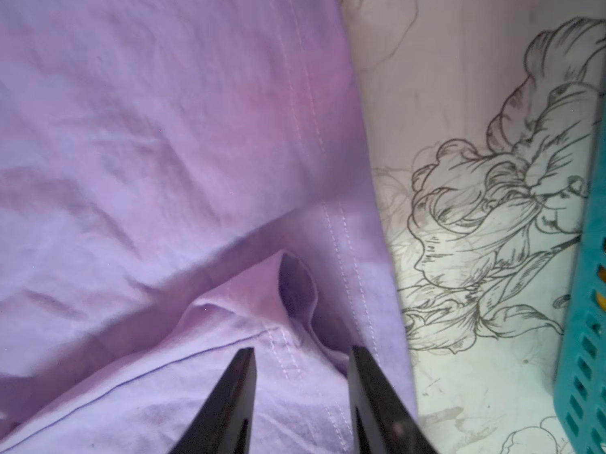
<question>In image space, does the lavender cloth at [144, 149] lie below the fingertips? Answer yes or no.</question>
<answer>No.</answer>
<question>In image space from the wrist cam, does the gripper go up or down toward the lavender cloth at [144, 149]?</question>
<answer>Up.</answer>
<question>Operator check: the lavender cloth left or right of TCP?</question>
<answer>Left.</answer>
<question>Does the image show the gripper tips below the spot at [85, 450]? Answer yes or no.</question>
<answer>No.</answer>
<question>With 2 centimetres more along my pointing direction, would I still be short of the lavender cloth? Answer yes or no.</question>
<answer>Yes.</answer>
